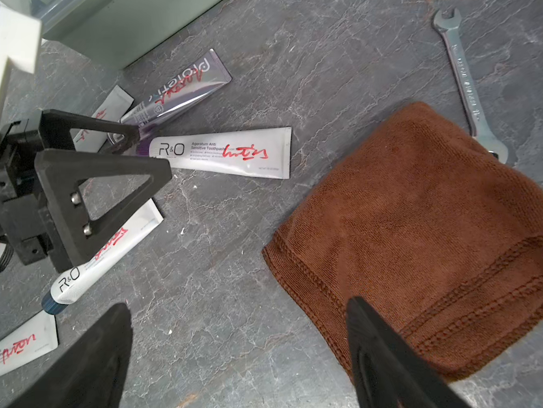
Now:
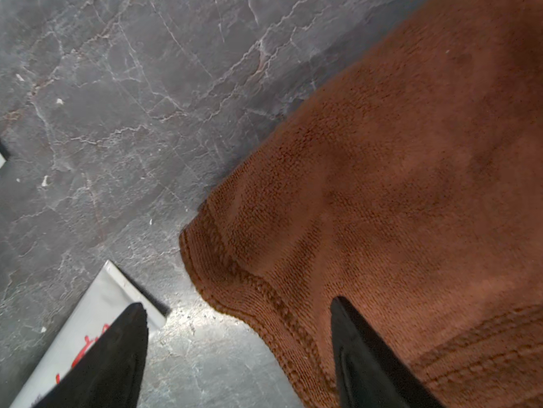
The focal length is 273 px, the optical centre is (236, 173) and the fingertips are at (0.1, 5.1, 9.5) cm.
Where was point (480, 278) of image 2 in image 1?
[438, 264]
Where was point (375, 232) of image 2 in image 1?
[370, 239]
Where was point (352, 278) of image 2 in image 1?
[362, 269]
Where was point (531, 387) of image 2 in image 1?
[490, 337]
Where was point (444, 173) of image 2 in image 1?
[402, 204]
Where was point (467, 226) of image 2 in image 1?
[419, 231]
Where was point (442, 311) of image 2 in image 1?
[420, 287]
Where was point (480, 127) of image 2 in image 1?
[416, 180]
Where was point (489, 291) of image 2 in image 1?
[447, 273]
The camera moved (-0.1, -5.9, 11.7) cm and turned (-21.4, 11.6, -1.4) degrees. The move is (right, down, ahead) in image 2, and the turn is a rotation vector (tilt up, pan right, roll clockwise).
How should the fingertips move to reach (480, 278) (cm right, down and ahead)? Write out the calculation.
Same point in image 1: (438, 264)
Lens distortion: small
With the camera's turn undone = (438, 264) rotated by (21.4, -11.6, 1.4) degrees = (355, 158)
Shift in x = 355 - 480 = -125 px
Pixels from centre = 355 - 236 = 119 px
Depth = (focal length * move right - pixels from centre * move ahead) / shift = (273 * (-0.1) - 119 * 11.7) / (-125) = (-27.3 - 1392.3) / (-125) = -1419.6 / (-125) = 11.4 cm
Right of the camera: about 10.2 cm
Down from the camera: about 4.1 cm
Offset = (right, down, depth) - fingertips = (10.2, 4.1, 11.4) - (0.1, 5.1, 9.5) = (10.1, -1.0, 1.9) cm
Between the fingers? no
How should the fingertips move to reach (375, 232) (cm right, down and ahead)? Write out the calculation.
Same point in image 1: (370, 239)
Lens distortion: small
With the camera's turn undone = (370, 239) rotated by (21.4, -11.6, 1.4) degrees = (304, 137)
Shift in y = 137 - 232 = -95 px
Pixels from centre = 137 - 173 = -36 px
Depth = (focal length * move down - pixels from centre * move ahead) / shift = (273 * (-5.9) - (-36) * 11.7) / (-95) = (-1610.7 - (-421.2)) / (-95) = -1189.5 / (-95) = 12.5 cm
Right of the camera: about 6.4 cm
Down from the camera: about 2.5 cm
Offset = (right, down, depth) - fingertips = (6.4, 2.5, 12.5) - (0.1, 5.1, 9.5) = (6.3, -2.6, 3.0) cm
Between the fingers? no
